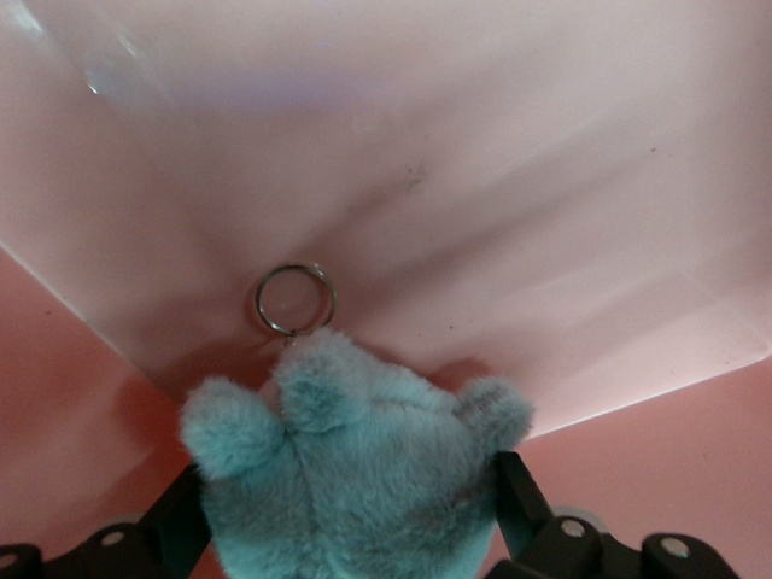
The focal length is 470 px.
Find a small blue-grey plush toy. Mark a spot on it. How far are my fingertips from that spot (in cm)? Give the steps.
Where the fingertips would meet: at (358, 461), depth: about 16.4 cm
Small blue-grey plush toy: at (363, 481), depth: about 13.6 cm
Ahead = object depth - fingertip depth = 13.6 - 16.4 = -2.8 cm
Right of the fingertips: about 0.3 cm
Down from the fingertips: about -0.4 cm
Total distance = sqrt(ahead^2 + right^2 + down^2) = sqrt((-2.8)^2 + 0.3^2 + (-0.4)^2) = 2.8 cm
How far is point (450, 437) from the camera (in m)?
0.15
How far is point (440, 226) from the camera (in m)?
0.14
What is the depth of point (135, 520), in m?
0.15
